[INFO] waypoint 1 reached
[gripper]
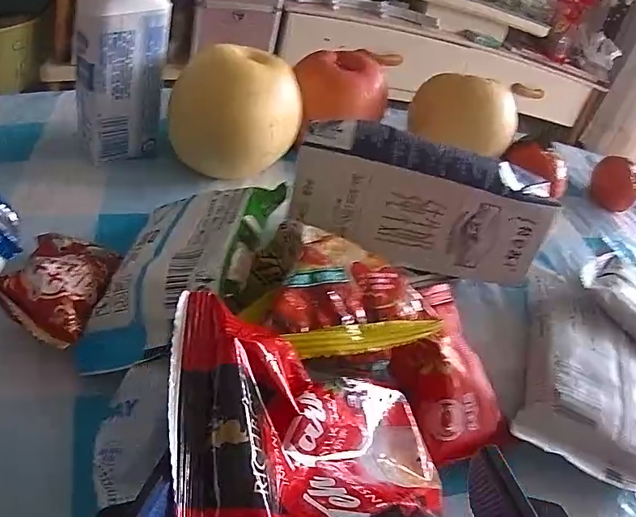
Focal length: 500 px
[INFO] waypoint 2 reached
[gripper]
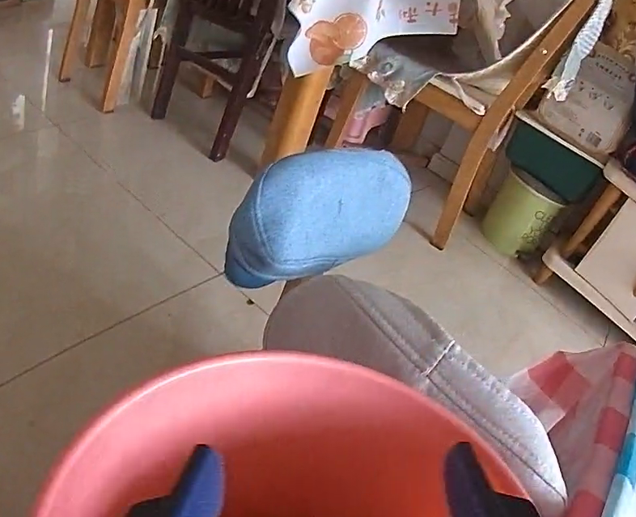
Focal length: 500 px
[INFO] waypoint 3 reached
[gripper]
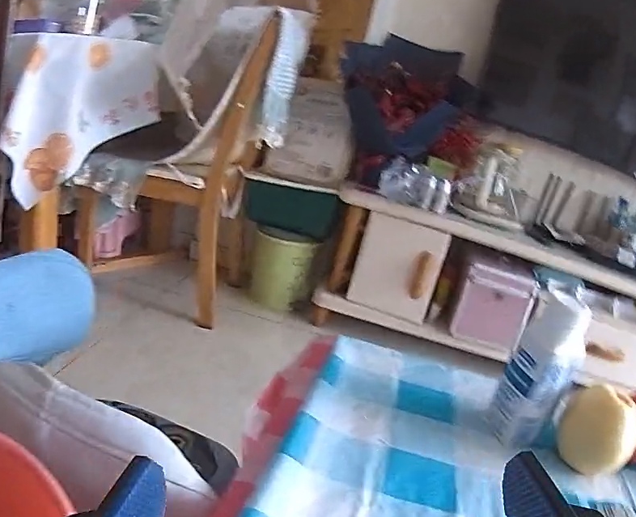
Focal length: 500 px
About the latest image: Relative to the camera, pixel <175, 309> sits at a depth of 1.476 m.
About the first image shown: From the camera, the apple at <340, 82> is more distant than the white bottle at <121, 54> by 0.061 m.
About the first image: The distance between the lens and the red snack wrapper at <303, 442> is 0.114 m.
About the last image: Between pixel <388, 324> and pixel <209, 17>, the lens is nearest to pixel <209, 17>.
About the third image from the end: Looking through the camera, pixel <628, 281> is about 0.255 m away.
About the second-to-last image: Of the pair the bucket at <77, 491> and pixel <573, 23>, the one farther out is pixel <573, 23>.
